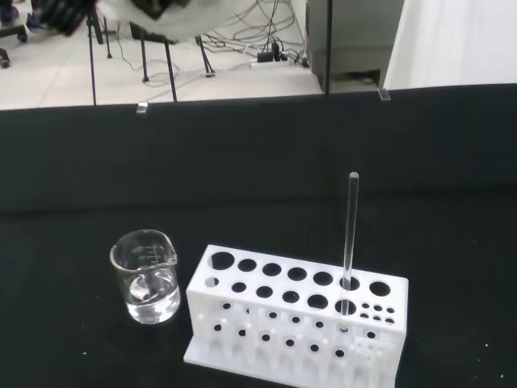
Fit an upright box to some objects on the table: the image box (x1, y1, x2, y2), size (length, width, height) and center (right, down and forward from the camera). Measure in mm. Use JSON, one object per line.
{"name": "clear glass beaker", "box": [110, 230, 180, 324], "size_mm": [67, 67, 99], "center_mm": [-131, 100, 590]}

